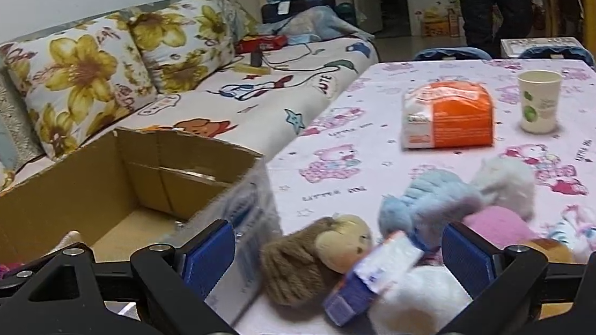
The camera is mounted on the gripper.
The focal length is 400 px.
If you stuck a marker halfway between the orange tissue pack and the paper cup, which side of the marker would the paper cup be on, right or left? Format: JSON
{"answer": "right"}
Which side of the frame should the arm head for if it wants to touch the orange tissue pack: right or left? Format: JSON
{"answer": "right"}
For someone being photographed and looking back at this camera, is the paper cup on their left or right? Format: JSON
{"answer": "left"}
